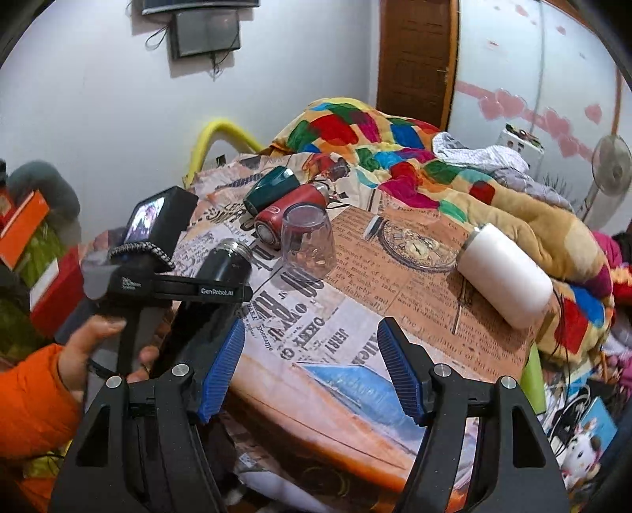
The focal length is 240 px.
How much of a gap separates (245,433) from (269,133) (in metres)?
1.722

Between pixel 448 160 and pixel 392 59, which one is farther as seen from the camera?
pixel 392 59

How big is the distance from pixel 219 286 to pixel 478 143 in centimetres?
215.5

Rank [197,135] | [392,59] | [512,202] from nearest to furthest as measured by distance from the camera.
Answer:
1. [512,202]
2. [197,135]
3. [392,59]

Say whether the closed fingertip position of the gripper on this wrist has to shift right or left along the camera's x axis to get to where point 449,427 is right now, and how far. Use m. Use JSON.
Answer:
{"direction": "right", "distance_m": 0.037}

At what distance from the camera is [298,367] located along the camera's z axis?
242 mm

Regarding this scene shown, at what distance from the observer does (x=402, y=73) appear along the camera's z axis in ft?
6.246

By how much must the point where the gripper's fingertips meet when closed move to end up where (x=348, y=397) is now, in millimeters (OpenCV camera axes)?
(39, 100, 86)

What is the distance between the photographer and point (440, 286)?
0.294 m

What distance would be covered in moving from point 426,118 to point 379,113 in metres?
1.763

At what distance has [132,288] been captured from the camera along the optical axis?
131mm

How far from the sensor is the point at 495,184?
554 mm

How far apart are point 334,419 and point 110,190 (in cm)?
131.1

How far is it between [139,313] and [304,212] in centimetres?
20.9

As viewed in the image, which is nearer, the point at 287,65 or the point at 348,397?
the point at 348,397

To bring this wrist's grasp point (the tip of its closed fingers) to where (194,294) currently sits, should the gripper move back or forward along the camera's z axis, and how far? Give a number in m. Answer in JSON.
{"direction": "forward", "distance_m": 0.041}

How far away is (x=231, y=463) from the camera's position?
0.932ft

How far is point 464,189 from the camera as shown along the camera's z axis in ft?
2.002

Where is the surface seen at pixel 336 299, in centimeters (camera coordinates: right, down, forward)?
(3.5, 4.7, 29.6)

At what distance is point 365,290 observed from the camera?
11.88 inches

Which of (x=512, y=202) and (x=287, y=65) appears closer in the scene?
(x=512, y=202)

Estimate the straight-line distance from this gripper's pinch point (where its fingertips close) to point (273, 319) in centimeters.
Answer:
16.3

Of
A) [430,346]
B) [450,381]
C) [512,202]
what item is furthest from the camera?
[512,202]

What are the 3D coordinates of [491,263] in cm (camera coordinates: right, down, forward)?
(22.0, 0.2, 23.3)

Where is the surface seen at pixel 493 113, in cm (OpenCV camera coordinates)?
(143.4, -114.3, 121.3)

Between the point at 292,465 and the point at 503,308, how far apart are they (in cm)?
35.8

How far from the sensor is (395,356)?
0.089 metres
